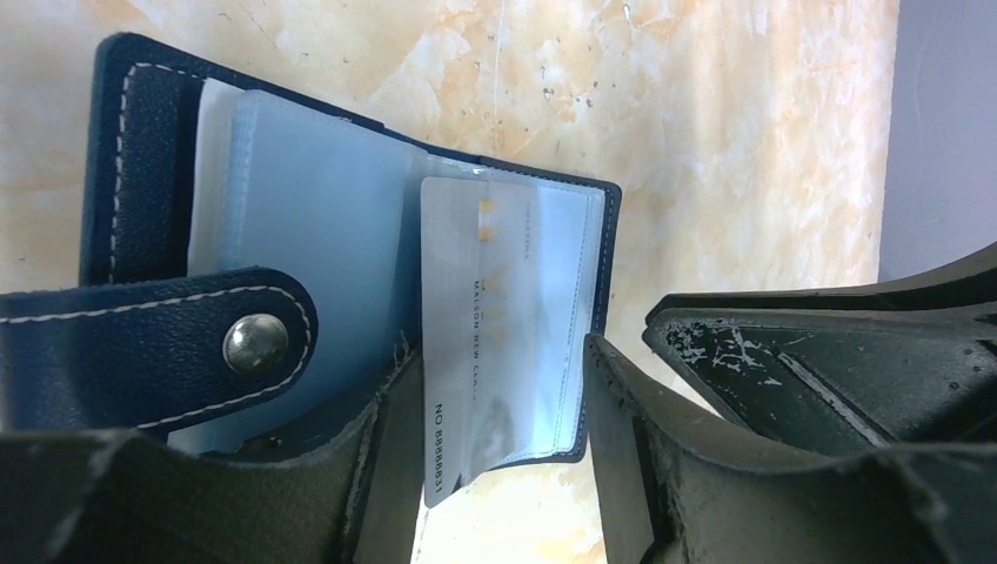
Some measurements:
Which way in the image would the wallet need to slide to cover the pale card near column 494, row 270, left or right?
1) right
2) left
1) right
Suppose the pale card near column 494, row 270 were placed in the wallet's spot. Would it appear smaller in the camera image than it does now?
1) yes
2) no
2) no
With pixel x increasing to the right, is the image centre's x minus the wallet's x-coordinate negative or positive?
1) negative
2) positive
2) positive
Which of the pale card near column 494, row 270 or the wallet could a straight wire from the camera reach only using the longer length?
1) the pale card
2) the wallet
1) the pale card
